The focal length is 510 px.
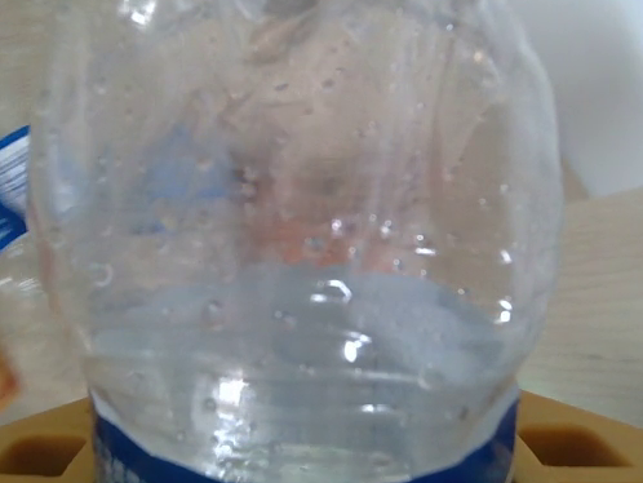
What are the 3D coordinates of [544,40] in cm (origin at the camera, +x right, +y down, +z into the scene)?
(28.3, -25.5, 63.8)

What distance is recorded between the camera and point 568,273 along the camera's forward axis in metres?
0.419

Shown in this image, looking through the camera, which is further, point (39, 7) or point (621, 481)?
point (39, 7)

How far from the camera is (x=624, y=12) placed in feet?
1.909

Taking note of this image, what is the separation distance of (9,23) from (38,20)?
0.052 feet

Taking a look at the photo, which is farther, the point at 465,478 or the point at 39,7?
the point at 39,7

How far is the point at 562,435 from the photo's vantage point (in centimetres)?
7.0

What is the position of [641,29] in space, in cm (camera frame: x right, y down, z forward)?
(37.6, -25.0, 59.5)

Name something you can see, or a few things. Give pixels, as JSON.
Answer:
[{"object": "dented clear blue-labelled plastic bottle", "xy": [300, 204]}]

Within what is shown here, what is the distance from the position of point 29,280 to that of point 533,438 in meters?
0.251

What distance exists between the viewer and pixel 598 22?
1.970ft

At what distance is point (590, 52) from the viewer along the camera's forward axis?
0.637 meters

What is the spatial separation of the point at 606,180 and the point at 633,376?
54.9 centimetres

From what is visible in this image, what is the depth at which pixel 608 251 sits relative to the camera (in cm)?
40.2

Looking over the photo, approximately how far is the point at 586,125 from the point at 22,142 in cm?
75.6

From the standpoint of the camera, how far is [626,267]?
38.5cm

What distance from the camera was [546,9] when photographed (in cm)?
60.1
